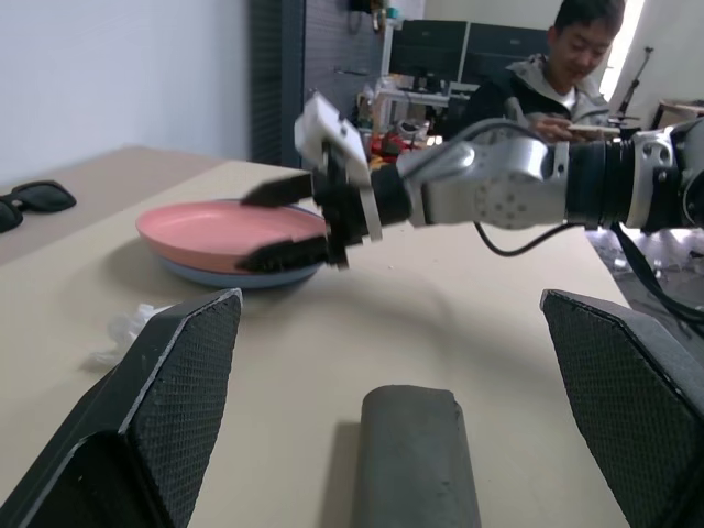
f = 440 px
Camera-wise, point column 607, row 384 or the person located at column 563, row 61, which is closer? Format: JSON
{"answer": "point column 607, row 384"}
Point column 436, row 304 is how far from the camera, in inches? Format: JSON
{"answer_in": 16.3}
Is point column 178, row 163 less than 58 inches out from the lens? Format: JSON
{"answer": true}
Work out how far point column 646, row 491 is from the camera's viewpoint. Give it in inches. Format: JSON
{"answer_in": 2.6}
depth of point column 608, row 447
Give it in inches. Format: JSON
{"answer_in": 3.0}
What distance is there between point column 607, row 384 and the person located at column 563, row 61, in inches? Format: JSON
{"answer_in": 49.1}
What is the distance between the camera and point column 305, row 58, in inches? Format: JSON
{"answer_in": 43.6}
